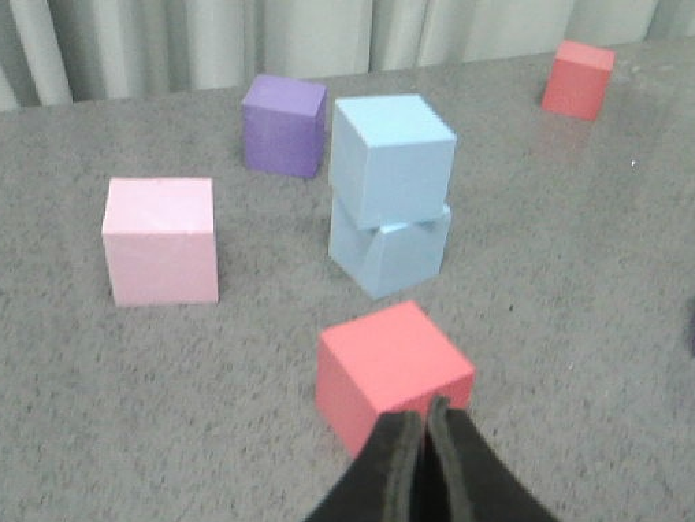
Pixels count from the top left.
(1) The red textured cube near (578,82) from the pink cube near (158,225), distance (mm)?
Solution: 497 millimetres.
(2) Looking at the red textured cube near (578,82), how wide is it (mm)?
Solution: 60 millimetres.
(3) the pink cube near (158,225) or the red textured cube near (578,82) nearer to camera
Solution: The pink cube.
